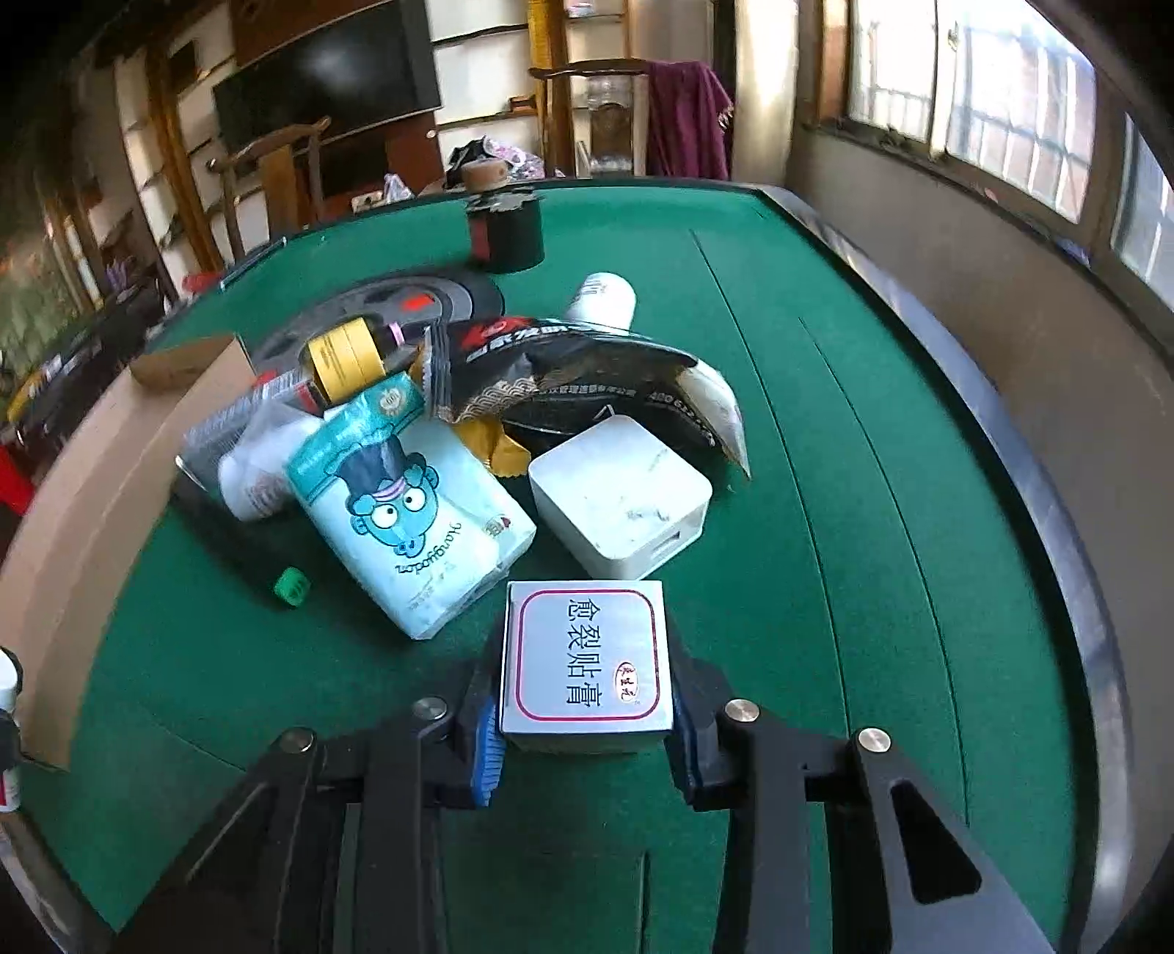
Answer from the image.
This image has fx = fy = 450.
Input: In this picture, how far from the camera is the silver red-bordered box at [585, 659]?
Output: 8.8 centimetres
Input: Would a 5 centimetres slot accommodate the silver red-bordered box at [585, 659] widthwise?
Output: yes
